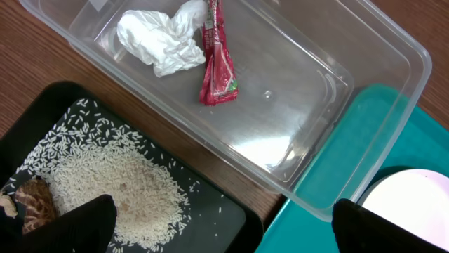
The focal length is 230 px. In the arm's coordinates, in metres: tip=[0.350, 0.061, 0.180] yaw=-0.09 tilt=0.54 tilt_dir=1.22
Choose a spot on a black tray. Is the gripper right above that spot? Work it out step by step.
Black tray: pixel (61, 94)
Spot straight below the gripper: (201, 165)
Gap right in the picture ≈ -0.150 m
Gap up in the picture ≈ 0.078 m
Picture right, in the arm's axes = (cos(yaw), sin(yaw)) = (cos(-0.09), sin(-0.09)) = (0.996, -0.090)
Picture up, in the arm's axes = (-sin(yaw), cos(yaw)) = (0.090, 0.996)
Move = gap right × picture right + gap up × picture up = -0.150 × (0.996, -0.090) + 0.078 × (0.090, 0.996) = (-0.142, 0.091) m
New position = tip + move = (0.350, 0.061) + (-0.142, 0.091) = (0.208, 0.152) m
Length of the move = √((-0.142)² + 0.091²) = 0.169 m
Lined up (within 0.02 m)? 0.169 ≥ 0.02, so no
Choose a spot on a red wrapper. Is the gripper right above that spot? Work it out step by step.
Red wrapper: pixel (219, 92)
Spot straight below the gripper: (201, 165)
Gap right in the picture ≈ 0.017 m
Gap up in the picture ≈ 0.082 m
Picture right, in the arm's axes = (cos(yaw), sin(yaw)) = (cos(-0.09), sin(-0.09)) = (0.996, -0.090)
Picture up, in the arm's axes = (-sin(yaw), cos(yaw)) = (0.090, 0.996)
Move = gap right × picture right + gap up × picture up = 0.017 × (0.996, -0.090) + 0.082 × (0.090, 0.996) = (0.024, 0.080) m
New position = tip + move = (0.350, 0.061) + (0.024, 0.080) = (0.374, 0.141) m
Length of the move = √(0.024² + 0.080²) = 0.084 m
Lined up (within 0.02 m)? 0.084 ≥ 0.02, so no
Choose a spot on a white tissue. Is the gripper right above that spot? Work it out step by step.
White tissue: pixel (155, 36)
Spot straight below the gripper: (201, 165)
Gap right in the picture ≈ -0.049 m
Gap up in the picture ≈ 0.130 m
Picture right, in the arm's axes = (cos(yaw), sin(yaw)) = (cos(-0.09), sin(-0.09)) = (0.996, -0.090)
Picture up, in the arm's axes = (-sin(yaw), cos(yaw)) = (0.090, 0.996)
Move = gap right × picture right + gap up × picture up = -0.049 × (0.996, -0.090) + 0.130 × (0.090, 0.996) = (-0.037, 0.134) m
New position = tip + move = (0.350, 0.061) + (-0.037, 0.134) = (0.313, 0.195) m
Length of the move = √((-0.037)² + 0.134²) = 0.139 m
Lined up (within 0.02 m)? 0.139 ≥ 0.02, so no
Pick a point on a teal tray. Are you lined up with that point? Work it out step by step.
Teal tray: pixel (298, 232)
Spot straight below the gripper: (201, 165)
Gap right in the picture ≈ 0.124 m
Gap up in the picture ≈ -0.086 m
Picture right, in the arm's axes = (cos(yaw), sin(yaw)) = (cos(-0.09), sin(-0.09)) = (0.996, -0.090)
Picture up, in the arm's axes = (-sin(yaw), cos(yaw)) = (0.090, 0.996)
Move = gap right × picture right + gap up × picture up = 0.124 × (0.996, -0.090) + (-0.086) × (0.090, 0.996) = (0.116, -0.097) m
New position = tip + move = (0.350, 0.061) + (0.116, -0.097) = (0.466, -0.036) m
Length of the move = √(0.116² + (-0.097)²) = 0.151 m
Lined up (within 0.02 m)? 0.151 ≥ 0.02, so no
